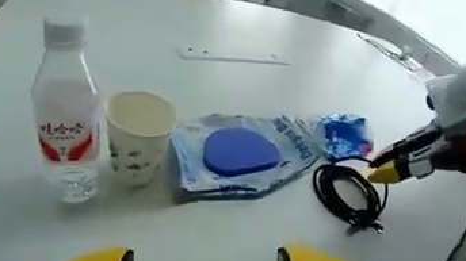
Question: The blue disc at column 235, row 152 is not as close as the paper cup at column 141, row 118 to which side edge of the photo, right or left?
Answer: left

Question: Between saying the paper cup at column 141, row 118 is on the photo's right and saying it is on the photo's left, which is the mistake, the second or the first?
Answer: the first

